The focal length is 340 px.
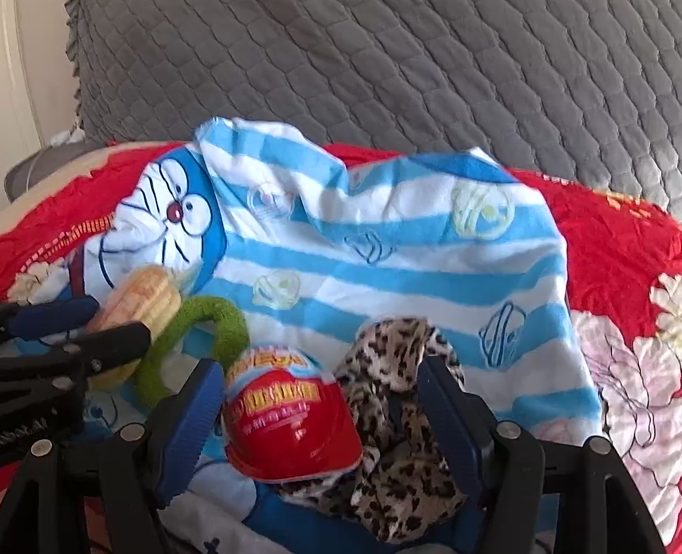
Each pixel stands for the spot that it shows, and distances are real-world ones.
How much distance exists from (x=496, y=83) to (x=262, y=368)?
1.443 ft

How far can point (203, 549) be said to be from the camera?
81 millimetres

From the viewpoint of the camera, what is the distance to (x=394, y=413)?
140 mm

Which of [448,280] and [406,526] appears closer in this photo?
[406,526]

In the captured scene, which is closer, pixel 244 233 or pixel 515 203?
pixel 515 203

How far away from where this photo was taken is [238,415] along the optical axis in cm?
11.2

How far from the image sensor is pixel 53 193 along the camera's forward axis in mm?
366

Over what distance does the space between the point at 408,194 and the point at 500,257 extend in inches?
2.68

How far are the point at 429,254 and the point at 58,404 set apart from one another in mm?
207

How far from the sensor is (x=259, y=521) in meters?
0.113

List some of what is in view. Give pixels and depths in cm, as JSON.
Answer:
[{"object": "striped cloth", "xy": [381, 274], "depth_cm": 22.8}, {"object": "toy egg", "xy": [290, 425], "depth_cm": 10.9}]

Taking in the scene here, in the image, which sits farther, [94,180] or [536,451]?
[94,180]

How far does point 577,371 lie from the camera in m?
0.111

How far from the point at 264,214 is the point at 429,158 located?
0.419 feet

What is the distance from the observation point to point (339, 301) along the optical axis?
21.2 centimetres

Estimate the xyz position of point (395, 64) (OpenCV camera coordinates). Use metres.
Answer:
(0.076, -0.280, 0.382)

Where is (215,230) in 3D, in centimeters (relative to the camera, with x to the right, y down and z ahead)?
(-10.2, -3.8, 26.1)

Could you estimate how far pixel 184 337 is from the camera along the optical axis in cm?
18.9
